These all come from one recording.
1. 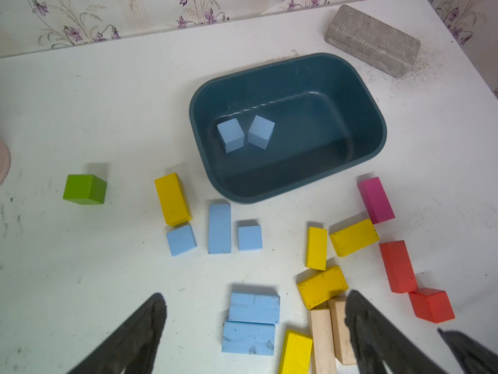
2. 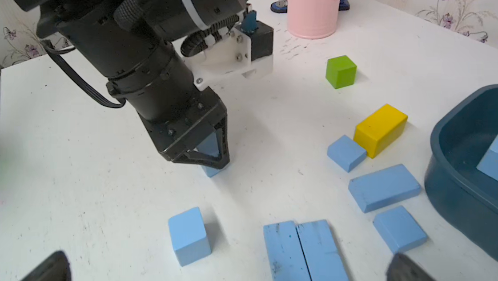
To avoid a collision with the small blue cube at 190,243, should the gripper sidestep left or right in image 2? Right
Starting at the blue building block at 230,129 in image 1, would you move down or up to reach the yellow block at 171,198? Down
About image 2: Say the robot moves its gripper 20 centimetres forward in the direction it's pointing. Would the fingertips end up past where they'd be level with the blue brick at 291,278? Yes
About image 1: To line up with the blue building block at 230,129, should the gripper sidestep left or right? Left
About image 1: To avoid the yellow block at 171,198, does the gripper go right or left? Right
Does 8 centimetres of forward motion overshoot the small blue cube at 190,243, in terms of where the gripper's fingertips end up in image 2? No
